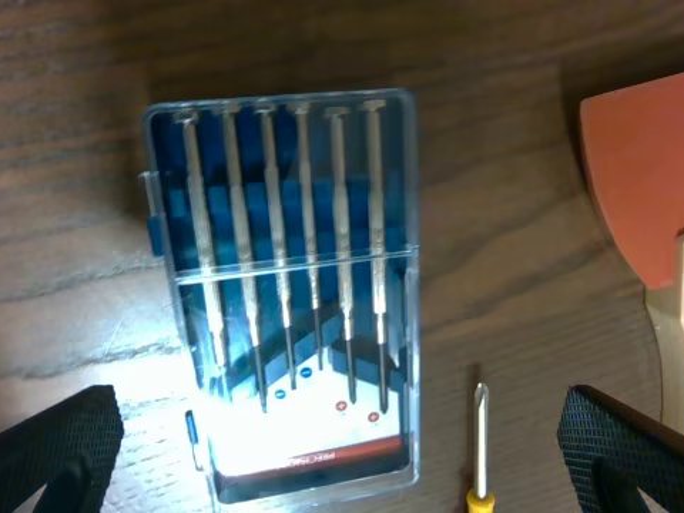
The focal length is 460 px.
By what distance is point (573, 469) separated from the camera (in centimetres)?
9.1

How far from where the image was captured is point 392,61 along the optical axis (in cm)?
13.4

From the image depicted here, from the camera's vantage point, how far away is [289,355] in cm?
14.9

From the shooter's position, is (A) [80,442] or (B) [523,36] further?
(B) [523,36]

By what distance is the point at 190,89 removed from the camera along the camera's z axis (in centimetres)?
12.5

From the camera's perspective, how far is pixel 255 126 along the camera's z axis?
12.4 centimetres

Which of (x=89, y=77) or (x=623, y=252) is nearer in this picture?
(x=89, y=77)

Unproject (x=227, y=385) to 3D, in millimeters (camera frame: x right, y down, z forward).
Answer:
(-37, 42, 150)

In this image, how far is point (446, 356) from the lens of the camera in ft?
0.55

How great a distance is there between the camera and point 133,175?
5.07 inches

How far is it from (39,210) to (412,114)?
0.359 ft

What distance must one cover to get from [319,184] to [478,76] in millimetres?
59

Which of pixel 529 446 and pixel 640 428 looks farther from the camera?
pixel 529 446

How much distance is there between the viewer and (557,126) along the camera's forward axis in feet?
0.49

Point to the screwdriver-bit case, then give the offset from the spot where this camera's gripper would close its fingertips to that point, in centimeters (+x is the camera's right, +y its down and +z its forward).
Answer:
[281,285], offset (-1.7, -2.6, 4.3)

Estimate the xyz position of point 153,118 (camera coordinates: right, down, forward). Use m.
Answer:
(-0.048, -0.035, 0.116)

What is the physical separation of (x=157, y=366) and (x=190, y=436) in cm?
2.9

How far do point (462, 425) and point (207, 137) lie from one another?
139mm
